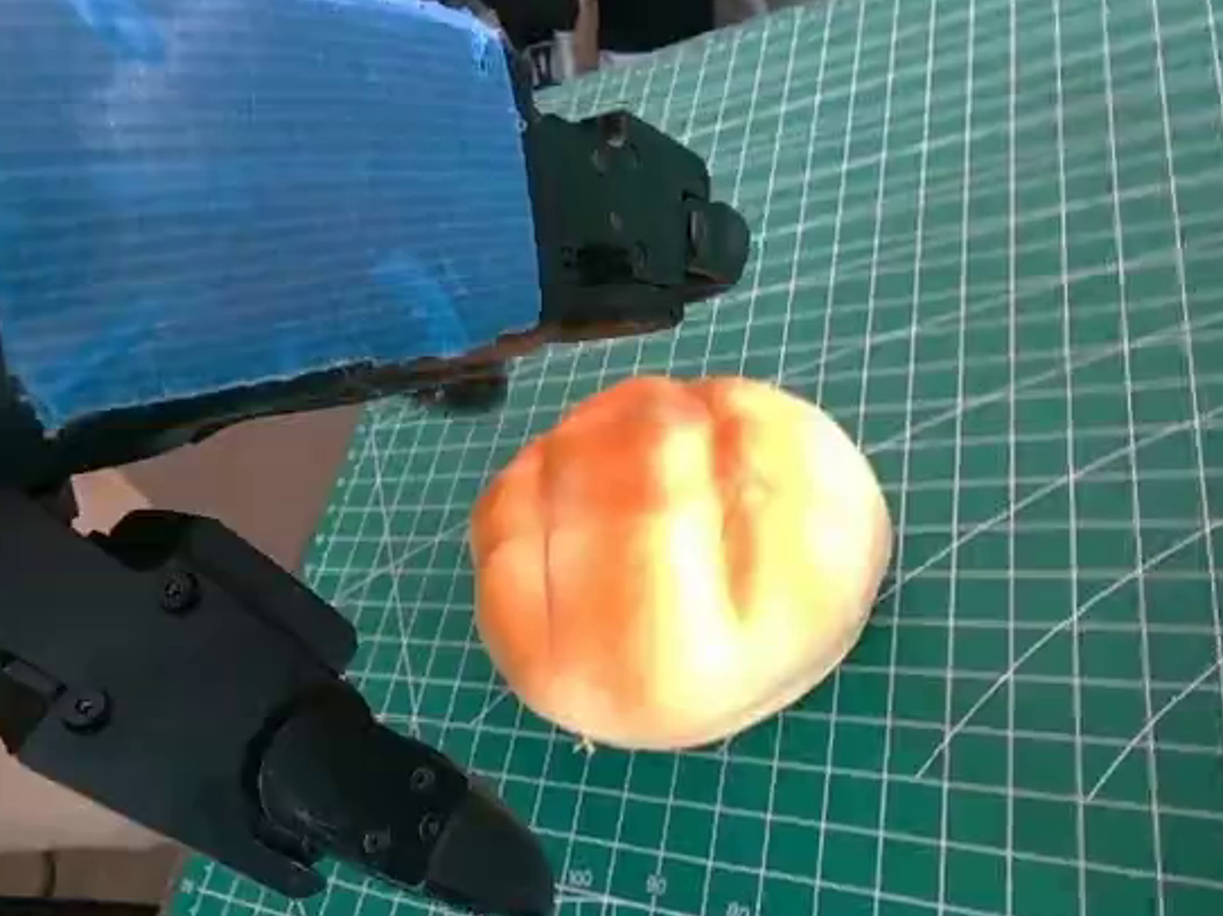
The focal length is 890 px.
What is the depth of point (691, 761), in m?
0.174
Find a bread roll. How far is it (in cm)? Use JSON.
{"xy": [682, 560], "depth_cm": 14.5}
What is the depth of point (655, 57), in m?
0.302
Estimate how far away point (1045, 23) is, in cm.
22.2
